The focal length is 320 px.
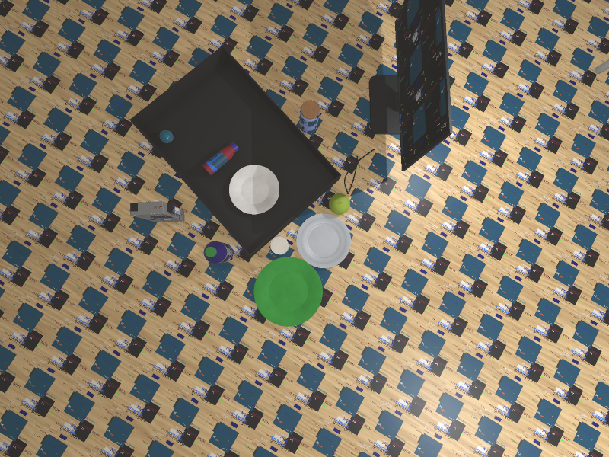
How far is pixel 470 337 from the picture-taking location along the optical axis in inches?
43.30

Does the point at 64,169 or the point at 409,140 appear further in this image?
the point at 64,169

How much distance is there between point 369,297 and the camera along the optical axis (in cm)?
110.1

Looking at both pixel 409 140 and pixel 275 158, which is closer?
pixel 409 140

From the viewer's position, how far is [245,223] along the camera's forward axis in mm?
1107

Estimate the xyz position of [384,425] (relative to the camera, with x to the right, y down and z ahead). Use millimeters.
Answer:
(264, 653, 1063)

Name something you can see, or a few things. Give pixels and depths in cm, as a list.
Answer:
- box (157, 212): 92.2 cm
- plate (253, 189): 111.6 cm
- bottle (218, 252): 95.0 cm

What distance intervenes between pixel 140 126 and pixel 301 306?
83.2 centimetres

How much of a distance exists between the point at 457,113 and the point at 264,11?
31.74 inches

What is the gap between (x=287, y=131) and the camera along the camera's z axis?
3.751ft

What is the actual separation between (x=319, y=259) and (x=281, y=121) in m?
0.508

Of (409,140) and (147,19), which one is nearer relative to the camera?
(409,140)

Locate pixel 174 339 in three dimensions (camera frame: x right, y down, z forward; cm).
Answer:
(-43.2, 36.8, 106.6)

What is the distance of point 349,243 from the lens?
1.101m

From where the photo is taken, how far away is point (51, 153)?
3.643 feet

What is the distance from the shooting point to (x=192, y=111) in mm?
1138

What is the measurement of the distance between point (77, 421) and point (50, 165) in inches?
33.60

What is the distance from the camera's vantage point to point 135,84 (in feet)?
3.752
